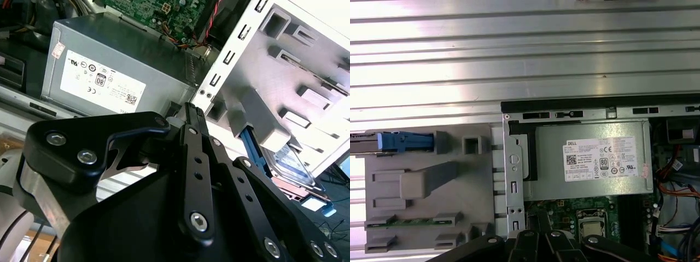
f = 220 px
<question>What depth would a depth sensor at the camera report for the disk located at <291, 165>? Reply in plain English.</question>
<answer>Somewhere near 316 millimeters.</answer>
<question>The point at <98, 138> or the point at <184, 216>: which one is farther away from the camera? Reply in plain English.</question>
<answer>The point at <98, 138> is further.</answer>
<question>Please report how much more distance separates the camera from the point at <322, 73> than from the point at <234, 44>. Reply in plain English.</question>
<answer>Around 174 millimeters, I think.</answer>
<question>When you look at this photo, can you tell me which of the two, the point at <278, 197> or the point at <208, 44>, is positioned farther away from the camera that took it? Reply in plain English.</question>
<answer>My answer is the point at <208, 44>.</answer>
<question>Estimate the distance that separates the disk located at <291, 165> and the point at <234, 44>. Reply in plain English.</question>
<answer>Just about 225 millimeters.</answer>
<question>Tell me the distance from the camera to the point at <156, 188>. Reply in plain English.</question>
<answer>Estimated at 79 millimeters.</answer>
